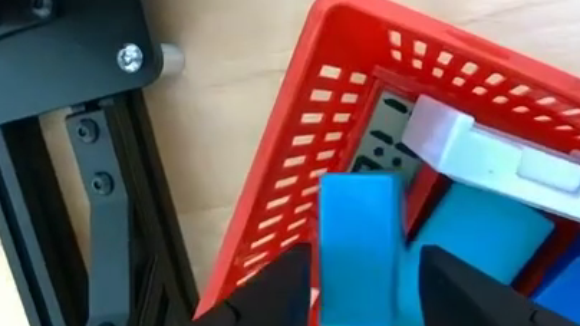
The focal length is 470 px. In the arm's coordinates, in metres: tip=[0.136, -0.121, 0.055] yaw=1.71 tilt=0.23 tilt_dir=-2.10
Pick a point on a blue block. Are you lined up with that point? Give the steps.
Blue block: pixel (358, 257)
Where the gripper would land: (363, 263)
Error right in the picture ≈ 0.000 m
Error up in the picture ≈ 0.004 m
Picture right, in the arm's axes = (cos(yaw), sin(yaw)) = (cos(1.71), sin(1.71)) = (-0.139, 0.990)
Picture up, in the arm's axes = (-sin(yaw), cos(yaw)) = (-0.990, -0.139)
Move = error right * picture right + error up * picture up = 0.000 * (-0.139, 0.990) + 0.004 * (-0.990, -0.139) = (-0.004, -0.001) m
Target = tip + move = (0.136, -0.121) + (-0.004, -0.001) = (0.132, -0.122) m
Distance to move = sqrt((-0.004)^2 + (-0.001)^2) = 0.004 m
Lined up (within 0.02 m)? 0.004 < 0.02, so yes
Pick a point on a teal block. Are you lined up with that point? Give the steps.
Teal block: pixel (480, 236)
Where the gripper would land: (363, 263)
Error right in the picture ≈ 0.033 m
Error up in the picture ≈ -0.005 m (measured parallel to the ground, though from here the point appears above the landing spot)
Picture right, in the arm's axes = (cos(yaw), sin(yaw)) = (cos(1.71), sin(1.71)) = (-0.139, 0.990)
Picture up, in the arm's axes = (-sin(yaw), cos(yaw)) = (-0.990, -0.139)
Move = error right * picture right + error up * picture up = 0.033 * (-0.139, 0.990) + (-0.005) * (-0.990, -0.139) = (0.000, 0.033) m
Target = tip + move = (0.136, -0.121) + (0.000, 0.033) = (0.136, -0.088) m
Distance to move = sqrt(0.000^2 + 0.033^2) = 0.033 m
Lined up (within 0.02 m)? 0.033 >= 0.02, so no
